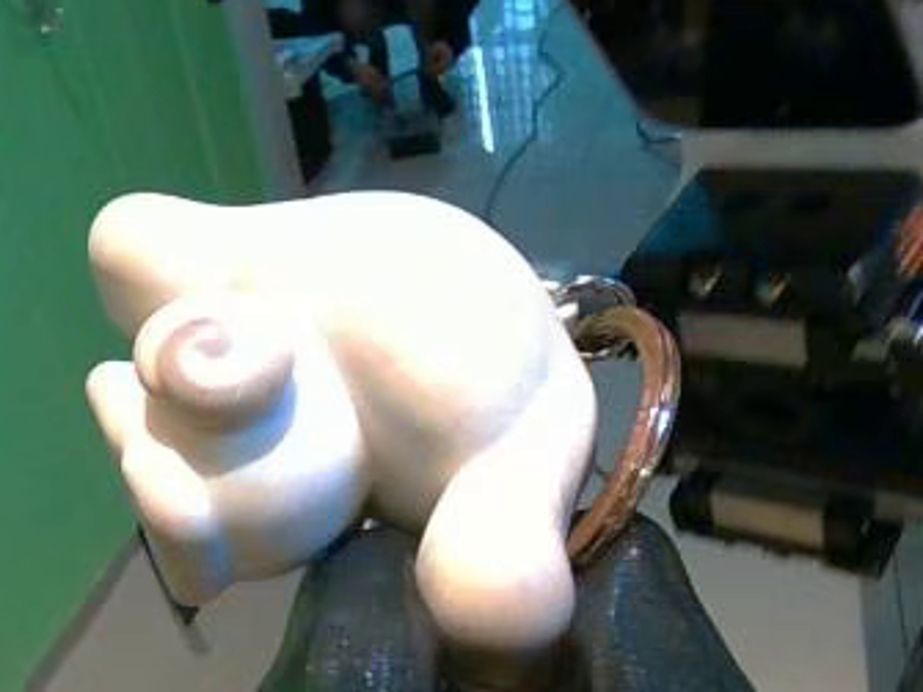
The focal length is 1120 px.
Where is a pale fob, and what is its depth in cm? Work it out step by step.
Pixel: (351, 359)
Edge pixels: (97, 417), (592, 426)
Size in the image = √((592 - 97)² + (426 - 417)²) = 495 px
True size ≈ 4.3 cm
Distance from the camera = focal length × true size / size in the image = 1120 × 4.3 / 495 = 9.7 cm
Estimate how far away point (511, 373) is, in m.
0.09
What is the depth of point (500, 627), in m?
0.08
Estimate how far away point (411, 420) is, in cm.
8.9
